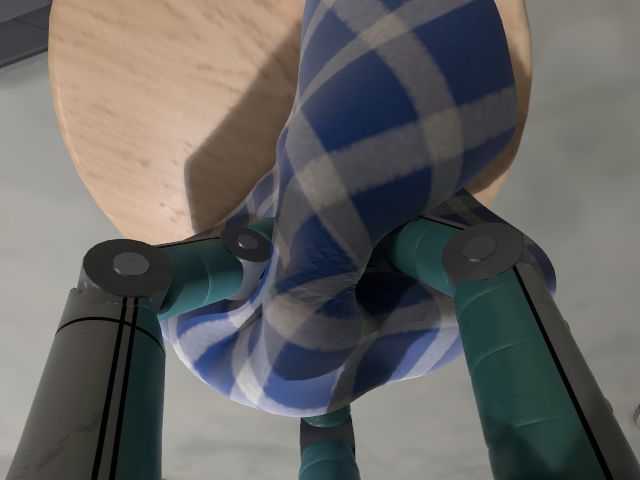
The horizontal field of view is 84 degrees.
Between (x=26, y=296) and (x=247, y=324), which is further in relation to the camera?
(x=26, y=296)

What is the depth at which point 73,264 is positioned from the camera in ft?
2.662

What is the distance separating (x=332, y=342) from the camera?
8.6 cm

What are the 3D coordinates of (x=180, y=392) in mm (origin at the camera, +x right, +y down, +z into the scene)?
(-430, 470, 1091)

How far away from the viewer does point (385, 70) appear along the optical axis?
0.279ft

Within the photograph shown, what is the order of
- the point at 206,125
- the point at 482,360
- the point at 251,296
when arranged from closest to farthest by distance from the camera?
the point at 482,360
the point at 251,296
the point at 206,125

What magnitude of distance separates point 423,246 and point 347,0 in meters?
0.077

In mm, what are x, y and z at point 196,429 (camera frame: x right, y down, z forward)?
(-421, 646, 1208)

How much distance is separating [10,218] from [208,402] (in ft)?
2.431

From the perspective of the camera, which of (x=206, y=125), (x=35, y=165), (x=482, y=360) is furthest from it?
(x=35, y=165)

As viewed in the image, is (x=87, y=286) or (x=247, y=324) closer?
(x=87, y=286)

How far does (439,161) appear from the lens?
0.088 m

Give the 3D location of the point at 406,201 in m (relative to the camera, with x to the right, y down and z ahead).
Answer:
(0.022, -0.010, 0.091)

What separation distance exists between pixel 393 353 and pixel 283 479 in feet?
5.349

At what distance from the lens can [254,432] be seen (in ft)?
4.044

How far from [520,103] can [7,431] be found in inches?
65.31

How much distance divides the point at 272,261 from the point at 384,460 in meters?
1.558

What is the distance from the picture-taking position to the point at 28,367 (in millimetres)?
999

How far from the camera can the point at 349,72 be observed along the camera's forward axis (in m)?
0.088

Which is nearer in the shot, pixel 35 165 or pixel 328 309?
pixel 328 309

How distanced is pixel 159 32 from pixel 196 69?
0.024m

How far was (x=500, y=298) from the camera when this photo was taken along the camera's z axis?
66mm

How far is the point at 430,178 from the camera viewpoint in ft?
0.293
